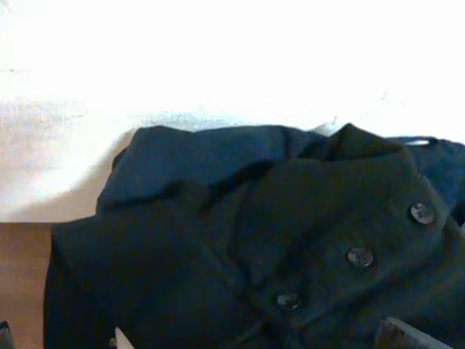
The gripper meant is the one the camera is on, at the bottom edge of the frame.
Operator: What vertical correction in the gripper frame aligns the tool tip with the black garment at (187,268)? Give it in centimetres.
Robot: You'd move 5.4 centimetres down.
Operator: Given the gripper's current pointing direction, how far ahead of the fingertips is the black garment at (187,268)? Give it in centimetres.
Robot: Still 10.7 centimetres.
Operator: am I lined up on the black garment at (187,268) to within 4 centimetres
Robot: nope
